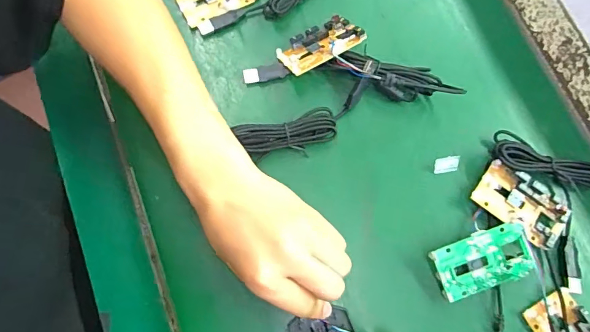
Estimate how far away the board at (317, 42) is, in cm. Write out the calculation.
Edges: (284, 66), (358, 26)
Actual span ~ 8.0 cm
Span in pixels = sqrt((358 - 284)**2 + (66 - 26)**2) = 84 px
Focal length ~ 410 px
Depth = focal length * actual span / span in pixels = 410 * 8.0 / 84 = 39.0 cm
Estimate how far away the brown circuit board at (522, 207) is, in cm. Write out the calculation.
Edges: (481, 177), (565, 231)
Actual span ~ 8.8 cm
Span in pixels = sqrt((565 - 481)**2 + (231 - 177)**2) = 100 px
Depth = focal length * actual span / span in pixels = 410 * 8.8 / 100 = 36.1 cm
